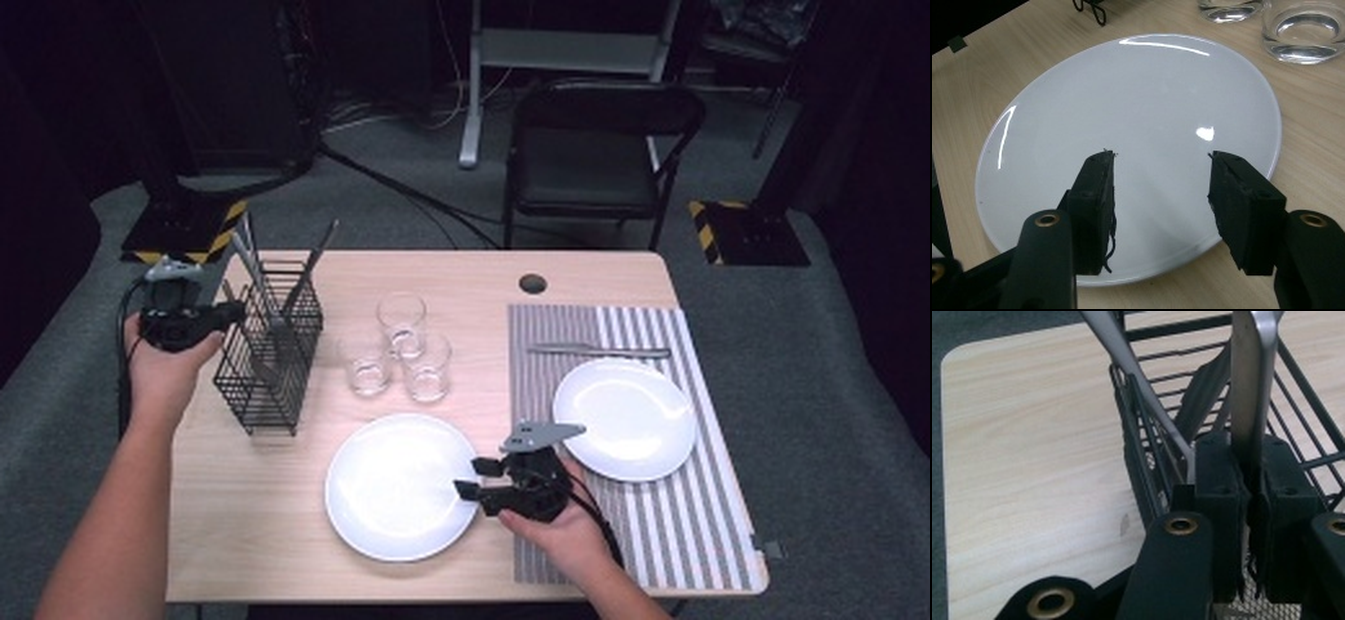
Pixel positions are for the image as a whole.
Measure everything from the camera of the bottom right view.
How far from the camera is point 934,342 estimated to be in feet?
4.40

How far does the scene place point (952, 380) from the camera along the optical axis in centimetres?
36.0

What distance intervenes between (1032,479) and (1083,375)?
0.11m

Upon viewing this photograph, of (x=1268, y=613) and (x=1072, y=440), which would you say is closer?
(x=1268, y=613)

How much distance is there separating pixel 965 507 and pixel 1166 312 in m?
0.26

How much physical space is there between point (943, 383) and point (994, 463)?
0.329 ft

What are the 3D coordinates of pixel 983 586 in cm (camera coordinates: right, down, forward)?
(-9.3, 7.4, 26.3)

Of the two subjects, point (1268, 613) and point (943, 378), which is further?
point (943, 378)

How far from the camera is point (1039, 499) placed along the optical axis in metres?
0.29

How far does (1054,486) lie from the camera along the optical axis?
29.7cm

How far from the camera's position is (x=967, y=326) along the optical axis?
1378 millimetres

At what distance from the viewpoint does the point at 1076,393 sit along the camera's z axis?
344mm

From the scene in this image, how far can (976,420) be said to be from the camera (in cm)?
33.5

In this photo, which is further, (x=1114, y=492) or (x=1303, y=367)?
(x=1303, y=367)

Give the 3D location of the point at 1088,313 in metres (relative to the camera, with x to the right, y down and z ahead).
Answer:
(-0.020, -0.062, 0.163)

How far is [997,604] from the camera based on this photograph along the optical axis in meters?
0.26
